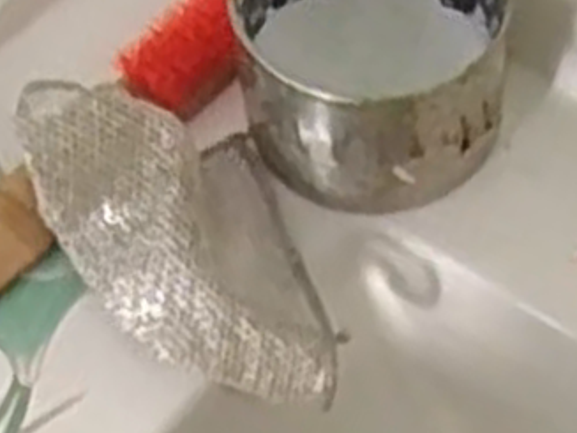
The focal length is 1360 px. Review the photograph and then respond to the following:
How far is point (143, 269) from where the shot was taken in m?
0.481

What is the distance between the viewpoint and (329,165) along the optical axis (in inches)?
20.01

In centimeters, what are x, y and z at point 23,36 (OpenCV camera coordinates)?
(-10.9, -7.4, 56.4)

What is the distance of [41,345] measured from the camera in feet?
1.642

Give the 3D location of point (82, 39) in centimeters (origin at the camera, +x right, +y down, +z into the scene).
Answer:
(-8.7, -7.5, 57.9)

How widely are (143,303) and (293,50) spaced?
12.6 centimetres

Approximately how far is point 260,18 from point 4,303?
0.145 meters

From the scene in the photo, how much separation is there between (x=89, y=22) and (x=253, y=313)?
0.166m

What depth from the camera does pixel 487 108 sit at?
1.613 ft

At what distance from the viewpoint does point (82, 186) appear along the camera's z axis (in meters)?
0.484

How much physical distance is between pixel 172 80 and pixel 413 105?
0.117 metres

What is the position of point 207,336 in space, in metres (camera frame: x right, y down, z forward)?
(-0.028, 0.042, 0.478)

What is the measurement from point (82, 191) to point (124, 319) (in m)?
0.047

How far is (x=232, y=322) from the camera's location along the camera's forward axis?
0.478 meters

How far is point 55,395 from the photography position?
490 millimetres

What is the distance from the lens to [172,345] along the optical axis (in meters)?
0.479

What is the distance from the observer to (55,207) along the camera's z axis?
0.486 meters

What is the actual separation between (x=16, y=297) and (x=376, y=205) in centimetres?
13.9
